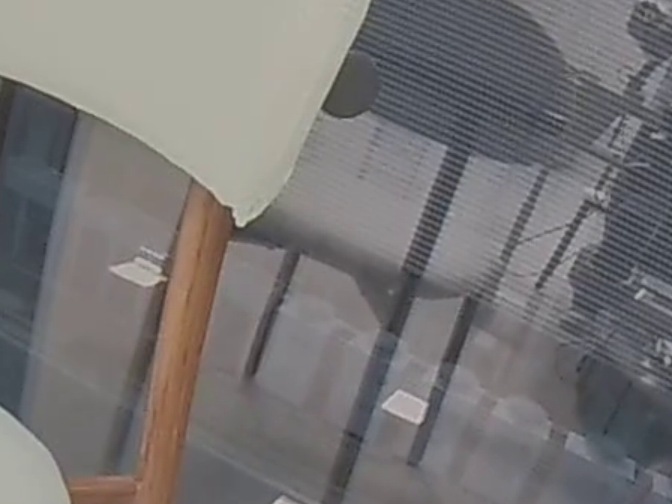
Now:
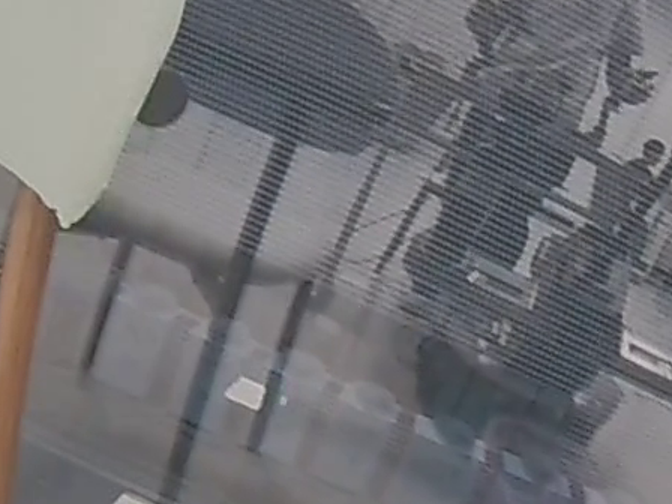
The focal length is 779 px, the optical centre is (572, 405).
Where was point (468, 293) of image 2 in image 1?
[634, 311]
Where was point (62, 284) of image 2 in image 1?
[230, 291]
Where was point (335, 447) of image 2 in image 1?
[486, 462]
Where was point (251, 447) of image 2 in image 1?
[411, 461]
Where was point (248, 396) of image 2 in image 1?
[407, 410]
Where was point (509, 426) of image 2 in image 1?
[661, 447]
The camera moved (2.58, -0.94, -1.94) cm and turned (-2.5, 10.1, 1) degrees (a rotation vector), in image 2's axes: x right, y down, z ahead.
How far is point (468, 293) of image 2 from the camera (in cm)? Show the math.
Same point in image 1: (634, 311)
Lens distortion: small
With the camera's turn undone = (634, 311) rotated by (2.5, -10.1, -1) degrees = (494, 276)
Parallax in x = 494 - 468 = 26 px
Pixels from centre = 494 - 572 = -78 px
Depth = (focal length * move right - pixels from centre * move ahead) / parallax = (779 * 2.58 - (-78) * (-1.94)) / 26 = (2009.82 - 151.32) / 26 = 1858.5 / 26 = 71.5 cm
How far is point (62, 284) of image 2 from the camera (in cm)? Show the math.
Same point in image 1: (230, 291)
Lens distortion: too large to triangulate
Depth by eye ≈ 68.1 cm
